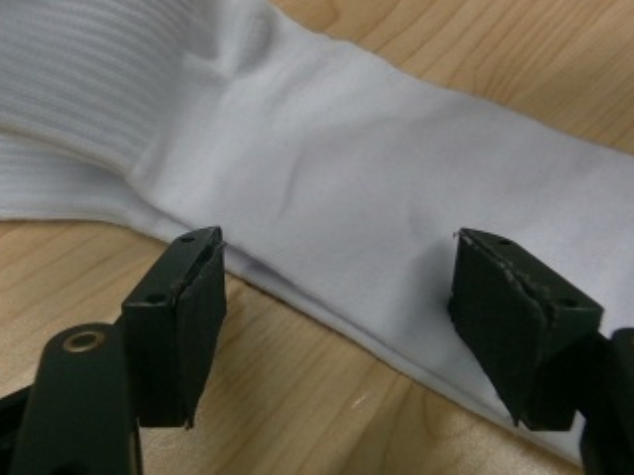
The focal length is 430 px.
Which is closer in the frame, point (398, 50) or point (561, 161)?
point (561, 161)

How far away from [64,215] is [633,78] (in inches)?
7.76

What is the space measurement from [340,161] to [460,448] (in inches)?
3.15

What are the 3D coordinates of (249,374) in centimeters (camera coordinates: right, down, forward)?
(-1.6, 3.2, 9.9)

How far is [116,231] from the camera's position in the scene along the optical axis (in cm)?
11.6

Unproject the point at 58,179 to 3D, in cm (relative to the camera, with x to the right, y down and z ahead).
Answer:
(-7.5, -1.7, 12.2)

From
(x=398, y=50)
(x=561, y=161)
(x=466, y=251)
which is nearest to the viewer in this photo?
(x=466, y=251)

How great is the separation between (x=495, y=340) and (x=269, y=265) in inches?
2.24

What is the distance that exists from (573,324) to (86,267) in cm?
10.8

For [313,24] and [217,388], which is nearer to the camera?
[217,388]

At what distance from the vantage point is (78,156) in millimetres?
106

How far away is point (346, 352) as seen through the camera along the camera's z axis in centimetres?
10.3

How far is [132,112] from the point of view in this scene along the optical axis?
112mm

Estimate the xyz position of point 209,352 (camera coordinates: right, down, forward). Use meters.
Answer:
(-0.020, 0.022, 0.081)

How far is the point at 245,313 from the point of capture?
0.107 metres

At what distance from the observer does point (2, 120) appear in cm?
9.3

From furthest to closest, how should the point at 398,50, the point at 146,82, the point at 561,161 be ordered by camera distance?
the point at 398,50, the point at 561,161, the point at 146,82

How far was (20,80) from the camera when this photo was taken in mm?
94

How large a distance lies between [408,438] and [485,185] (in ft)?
0.245

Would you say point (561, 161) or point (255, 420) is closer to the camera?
point (255, 420)

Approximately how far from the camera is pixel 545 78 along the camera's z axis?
0.158 meters

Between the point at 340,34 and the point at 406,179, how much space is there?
74mm

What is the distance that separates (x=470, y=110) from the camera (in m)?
0.147
